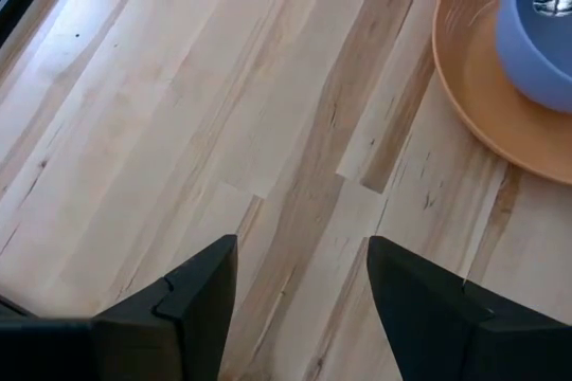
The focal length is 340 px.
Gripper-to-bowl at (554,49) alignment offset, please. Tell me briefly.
Shift it 9.4 inches to the right and 2.9 inches up.
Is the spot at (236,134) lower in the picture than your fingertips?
No.
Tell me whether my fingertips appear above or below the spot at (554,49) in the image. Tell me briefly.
The fingertips appear below the spot at (554,49) in the image.
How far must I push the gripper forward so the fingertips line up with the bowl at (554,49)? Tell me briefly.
9.3 inches more.
